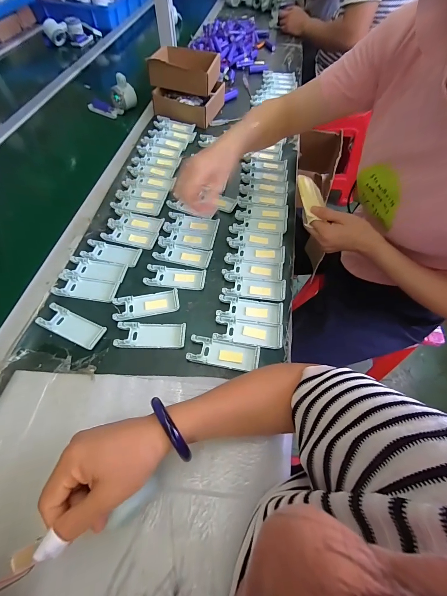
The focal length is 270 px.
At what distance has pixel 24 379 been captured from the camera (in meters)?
0.37

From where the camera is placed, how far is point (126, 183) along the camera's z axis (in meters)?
0.59

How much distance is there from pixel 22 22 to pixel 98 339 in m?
1.50

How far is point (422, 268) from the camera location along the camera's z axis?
1.405ft

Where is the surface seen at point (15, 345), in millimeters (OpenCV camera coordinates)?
(-308, 70, 399)

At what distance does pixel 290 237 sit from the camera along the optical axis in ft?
1.71

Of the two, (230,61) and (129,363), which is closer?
(129,363)

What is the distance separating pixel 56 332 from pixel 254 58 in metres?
1.19

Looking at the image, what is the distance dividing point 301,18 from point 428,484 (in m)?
1.55

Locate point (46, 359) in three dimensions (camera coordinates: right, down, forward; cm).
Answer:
(-25.9, 9.0, 39.4)

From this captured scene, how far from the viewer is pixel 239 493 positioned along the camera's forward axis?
308mm

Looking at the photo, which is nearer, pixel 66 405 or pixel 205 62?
pixel 66 405

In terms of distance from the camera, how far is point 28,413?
34.8 centimetres

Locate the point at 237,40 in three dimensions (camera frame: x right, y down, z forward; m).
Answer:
(0.049, -0.909, 0.949)

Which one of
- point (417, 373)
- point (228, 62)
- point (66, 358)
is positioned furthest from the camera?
point (417, 373)

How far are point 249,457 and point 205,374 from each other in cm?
11.9

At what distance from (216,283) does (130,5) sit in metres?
1.54

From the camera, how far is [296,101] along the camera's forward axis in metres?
0.47

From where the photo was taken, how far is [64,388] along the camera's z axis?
364 mm

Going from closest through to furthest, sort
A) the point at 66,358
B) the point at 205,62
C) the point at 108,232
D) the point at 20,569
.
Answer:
the point at 20,569 < the point at 66,358 < the point at 108,232 < the point at 205,62

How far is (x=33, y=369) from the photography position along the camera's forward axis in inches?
14.98

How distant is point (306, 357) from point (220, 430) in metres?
0.41

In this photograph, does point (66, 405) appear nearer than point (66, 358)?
Yes
